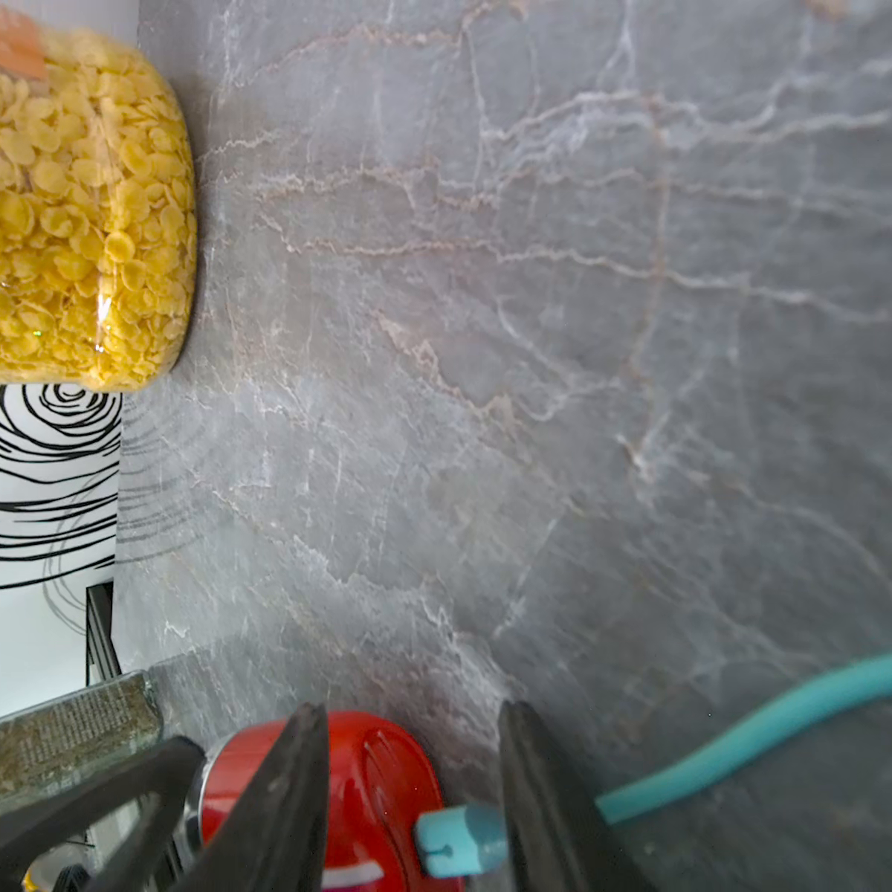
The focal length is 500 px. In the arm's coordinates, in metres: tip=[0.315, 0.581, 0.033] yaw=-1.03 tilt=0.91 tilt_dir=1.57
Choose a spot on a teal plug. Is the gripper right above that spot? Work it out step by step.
Teal plug: pixel (461, 838)
Spot straight below the gripper: (478, 694)
Offset right in the picture ≈ 0.003 m
Offset up in the picture ≈ -0.024 m
Picture right, in the arm's axes = (cos(yaw), sin(yaw)) = (cos(-1.03), sin(-1.03)) = (0.515, -0.857)
Picture up, in the arm's axes = (-sin(yaw), cos(yaw)) = (0.857, 0.515)
Move = offset right · picture right + offset up · picture up = 0.003 · (0.515, -0.857) + (-0.024) · (0.857, 0.515) = (-0.019, -0.015) m
New position = tip + move = (0.315, 0.581) + (-0.019, -0.015) = (0.296, 0.566) m
Distance to move = √((-0.019)² + (-0.015)²) = 0.024 m
Lined up (within 0.02 m)? 0.024 ≥ 0.02, so no
